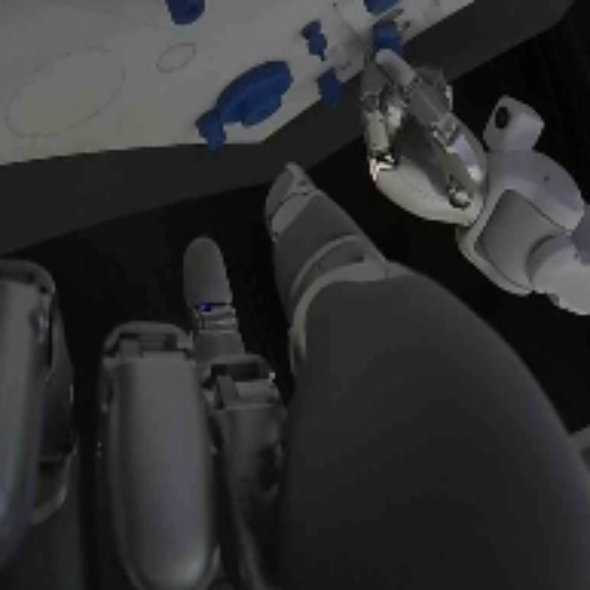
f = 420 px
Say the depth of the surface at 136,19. I'd estimate 14.1 centimetres.
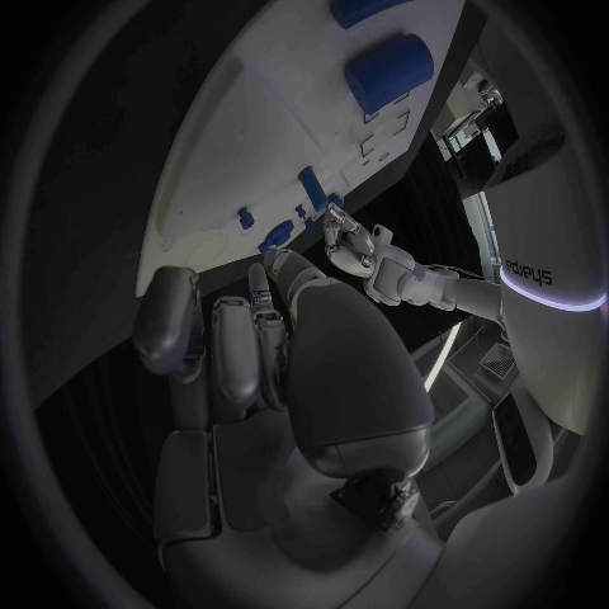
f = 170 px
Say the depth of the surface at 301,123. I'd estimate 9.8 centimetres.
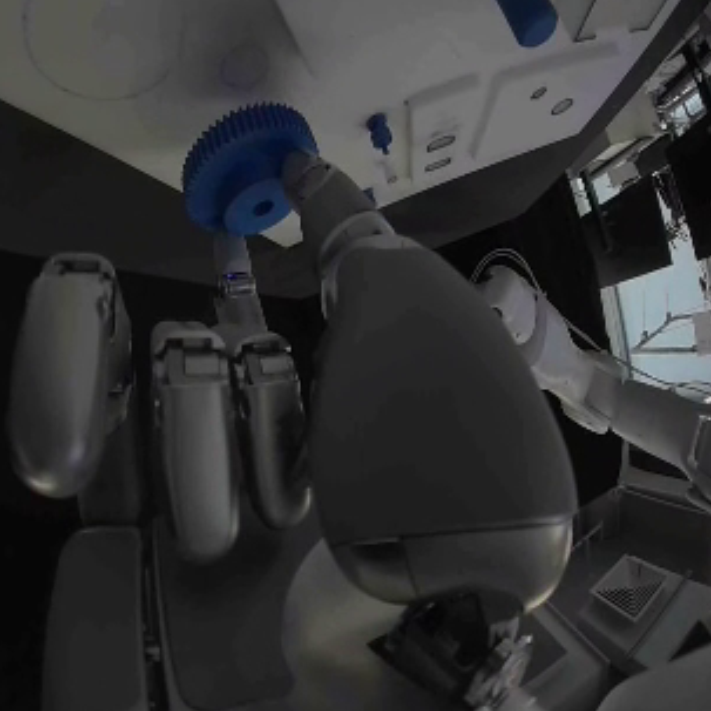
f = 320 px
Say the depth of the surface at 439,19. I'd estimate 10.0 centimetres.
